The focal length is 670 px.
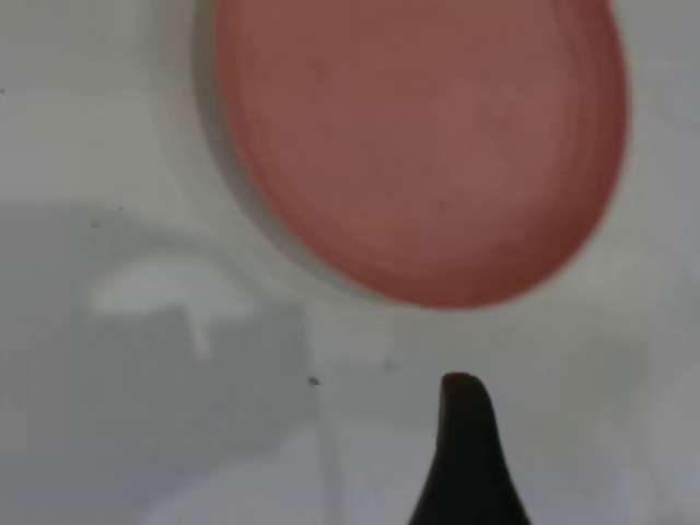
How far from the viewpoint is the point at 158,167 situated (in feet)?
0.82

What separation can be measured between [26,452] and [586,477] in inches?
10.09

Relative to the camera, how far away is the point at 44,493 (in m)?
0.23

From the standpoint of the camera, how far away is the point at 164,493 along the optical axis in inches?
9.85

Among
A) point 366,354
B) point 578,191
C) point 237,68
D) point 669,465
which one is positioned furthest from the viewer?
point 669,465

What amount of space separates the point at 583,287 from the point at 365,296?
12.1cm

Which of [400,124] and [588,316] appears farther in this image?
[588,316]

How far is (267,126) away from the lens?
0.863ft

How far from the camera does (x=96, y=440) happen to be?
24.0 centimetres

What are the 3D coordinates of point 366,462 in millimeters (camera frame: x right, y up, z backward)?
(4, -82, -287)

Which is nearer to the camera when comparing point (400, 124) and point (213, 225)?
point (213, 225)

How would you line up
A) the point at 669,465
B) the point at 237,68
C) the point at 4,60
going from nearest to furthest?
the point at 4,60, the point at 237,68, the point at 669,465

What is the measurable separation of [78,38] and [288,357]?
0.14 metres

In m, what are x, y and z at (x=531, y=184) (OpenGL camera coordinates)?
(0.083, 0.041, -0.321)

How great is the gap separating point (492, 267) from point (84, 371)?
0.569 ft

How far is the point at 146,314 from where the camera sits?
248mm

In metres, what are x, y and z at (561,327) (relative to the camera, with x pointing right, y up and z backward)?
(0.100, -0.028, -0.331)

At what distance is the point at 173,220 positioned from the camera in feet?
0.83

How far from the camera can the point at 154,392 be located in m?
0.25

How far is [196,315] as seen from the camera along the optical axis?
25.5 cm

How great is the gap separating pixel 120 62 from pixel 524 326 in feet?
0.69

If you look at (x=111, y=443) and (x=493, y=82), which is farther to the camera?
(x=493, y=82)

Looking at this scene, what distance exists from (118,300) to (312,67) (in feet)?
0.39
